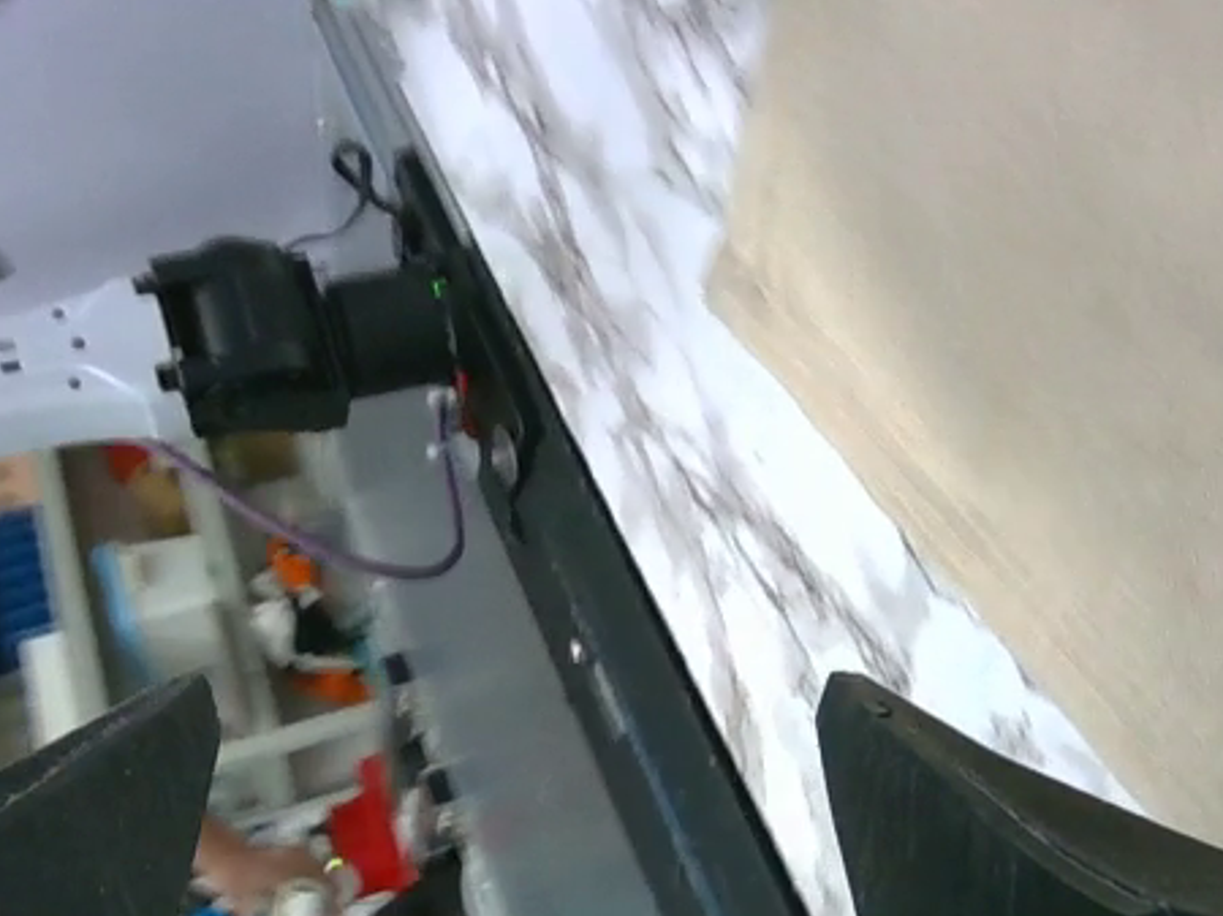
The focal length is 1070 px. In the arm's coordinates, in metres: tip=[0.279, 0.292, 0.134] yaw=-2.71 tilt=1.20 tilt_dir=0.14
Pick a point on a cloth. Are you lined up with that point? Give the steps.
Cloth: pixel (1066, 254)
Where the gripper would land if lowered vertically: (1159, 517)
Gap right in the image ≈ -0.034 m
Gap up in the image ≈ 0.037 m
Image right, in the arm's axes = (cos(yaw), sin(yaw)) = (cos(-2.71), sin(-2.71)) = (-0.908, -0.418)
Image up, in the arm's axes = (-sin(yaw), cos(yaw)) = (0.418, -0.908)
Move = gap right × image right + gap up × image up = -0.034 × (-0.908, -0.418) + 0.037 × (0.418, -0.908) = (0.046, -0.019) m
Goal = tip + move = (0.279, 0.292) + (0.046, -0.019) = (0.325, 0.273) m
Length of the move = √(0.046² + (-0.019)²) = 0.050 m
Lined up (within 0.02 m)? 0.050 ≥ 0.02, so no
